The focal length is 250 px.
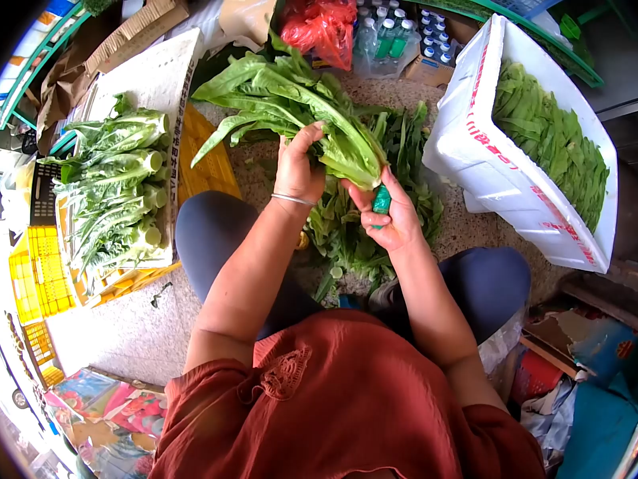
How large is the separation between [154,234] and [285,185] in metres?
0.25

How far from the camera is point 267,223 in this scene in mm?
290

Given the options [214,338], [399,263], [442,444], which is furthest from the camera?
[399,263]

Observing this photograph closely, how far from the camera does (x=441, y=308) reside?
0.30 meters

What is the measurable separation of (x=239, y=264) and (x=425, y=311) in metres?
0.25

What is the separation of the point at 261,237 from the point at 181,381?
0.620ft

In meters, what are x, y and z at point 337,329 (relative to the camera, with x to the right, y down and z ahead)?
(0.022, 0.112, 0.290)

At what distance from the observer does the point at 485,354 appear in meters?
0.63

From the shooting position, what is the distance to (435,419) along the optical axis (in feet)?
0.48

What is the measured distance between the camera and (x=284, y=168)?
0.28m

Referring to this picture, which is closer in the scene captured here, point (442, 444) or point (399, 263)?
point (442, 444)

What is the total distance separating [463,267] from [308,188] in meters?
0.29

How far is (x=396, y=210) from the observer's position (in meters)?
0.33

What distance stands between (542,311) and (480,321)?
776 millimetres

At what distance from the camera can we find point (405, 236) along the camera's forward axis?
32.8cm

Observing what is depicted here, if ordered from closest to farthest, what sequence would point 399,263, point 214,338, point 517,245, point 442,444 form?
point 442,444
point 214,338
point 399,263
point 517,245

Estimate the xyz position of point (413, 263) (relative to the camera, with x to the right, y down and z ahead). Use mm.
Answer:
(133, 33, 327)

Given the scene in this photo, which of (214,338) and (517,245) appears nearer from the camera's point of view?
(214,338)

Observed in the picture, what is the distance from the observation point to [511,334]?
2.126 feet

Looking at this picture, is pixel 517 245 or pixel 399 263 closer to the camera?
pixel 399 263

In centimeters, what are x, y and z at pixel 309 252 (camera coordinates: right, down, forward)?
(-2.8, 3.8, 72.2)

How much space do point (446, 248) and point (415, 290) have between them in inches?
19.93

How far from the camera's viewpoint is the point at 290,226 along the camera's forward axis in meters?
0.30
